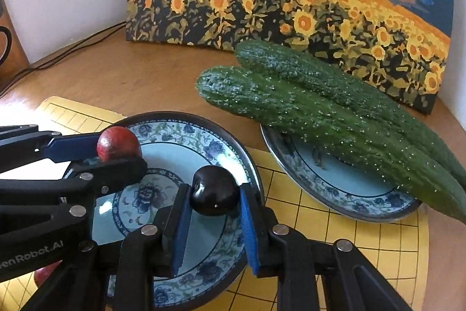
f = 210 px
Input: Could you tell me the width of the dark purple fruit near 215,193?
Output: 1 in
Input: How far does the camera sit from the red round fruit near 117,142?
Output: 5 in
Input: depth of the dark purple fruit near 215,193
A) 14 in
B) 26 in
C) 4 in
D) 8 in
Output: C
